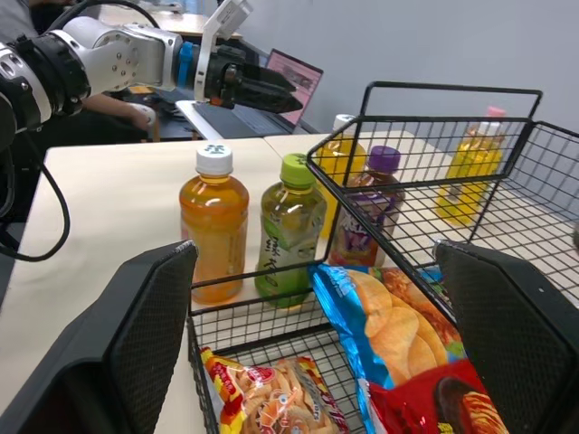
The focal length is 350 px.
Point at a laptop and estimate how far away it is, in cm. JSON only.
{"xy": [240, 122], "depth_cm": 113.5}
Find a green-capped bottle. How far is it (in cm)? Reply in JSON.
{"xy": [292, 203], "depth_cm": 30.0}
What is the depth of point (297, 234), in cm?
30.4
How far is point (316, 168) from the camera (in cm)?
22.6
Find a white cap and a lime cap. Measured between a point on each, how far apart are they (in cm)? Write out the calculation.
White cap: at (213, 157), depth ≈ 27.7 cm
Lime cap: at (296, 175), depth ≈ 29.0 cm
Offset across the image ≈ 6.6 cm
Depth offset = 29.0 - 27.7 = 1.3 cm
Straight-line distance = sqrt(offset across the image^2 + depth offset^2) = sqrt(6.6^2 + 1.3^2) = 6.7 cm
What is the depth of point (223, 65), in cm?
35.6
